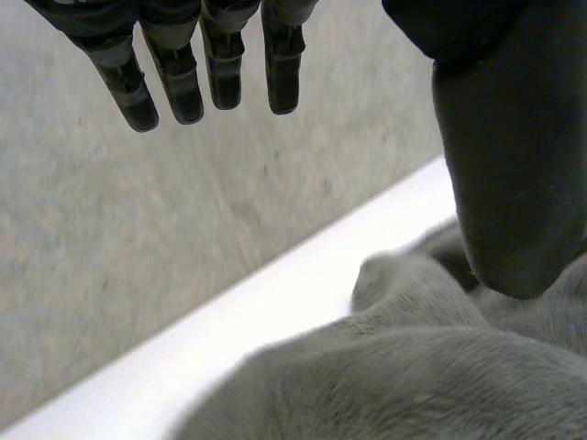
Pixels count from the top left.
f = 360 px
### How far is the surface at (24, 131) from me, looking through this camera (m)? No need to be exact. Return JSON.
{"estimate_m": 0.46}

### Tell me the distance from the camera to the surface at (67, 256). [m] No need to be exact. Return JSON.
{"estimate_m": 0.48}

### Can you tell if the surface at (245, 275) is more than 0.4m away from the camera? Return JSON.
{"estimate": true}

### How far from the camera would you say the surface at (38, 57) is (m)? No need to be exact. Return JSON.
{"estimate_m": 0.47}

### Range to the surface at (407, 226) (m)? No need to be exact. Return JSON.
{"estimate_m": 0.52}

